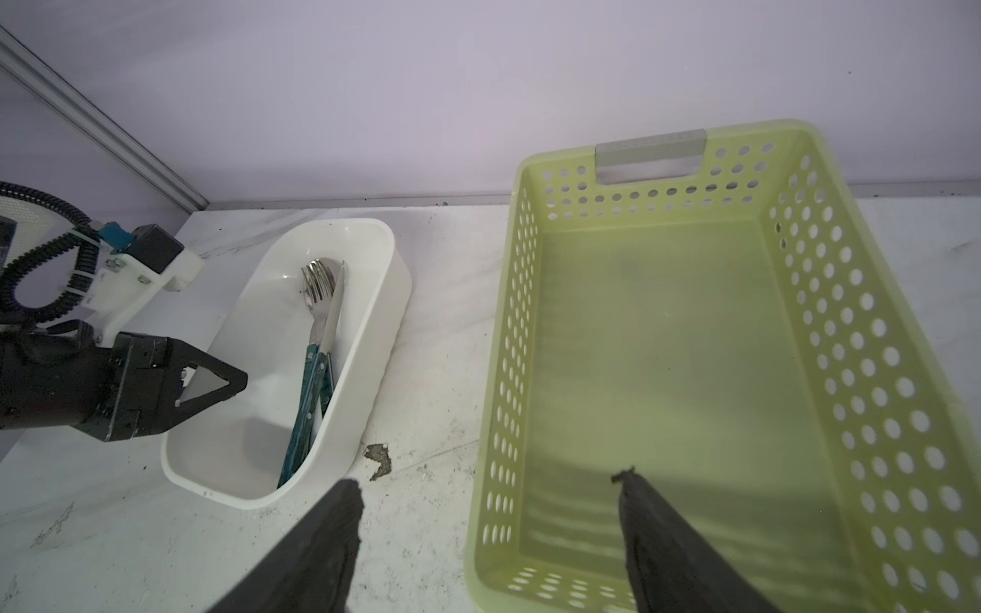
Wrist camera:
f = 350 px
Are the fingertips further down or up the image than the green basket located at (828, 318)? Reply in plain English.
The fingertips are further down in the image.
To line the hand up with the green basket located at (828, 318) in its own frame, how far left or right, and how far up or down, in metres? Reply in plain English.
The gripper should go 0.218 metres to the right and 0.021 metres down.
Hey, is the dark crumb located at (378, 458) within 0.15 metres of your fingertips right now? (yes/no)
no
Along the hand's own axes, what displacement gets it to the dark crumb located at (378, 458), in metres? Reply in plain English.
The hand-frame displacement from the fingertips to the dark crumb located at (378, 458) is 0.088 metres to the left, 0.161 metres down and 0.144 metres forward.
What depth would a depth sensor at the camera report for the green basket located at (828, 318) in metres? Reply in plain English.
About 0.215 metres from the camera.
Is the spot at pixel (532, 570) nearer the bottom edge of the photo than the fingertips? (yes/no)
Yes.
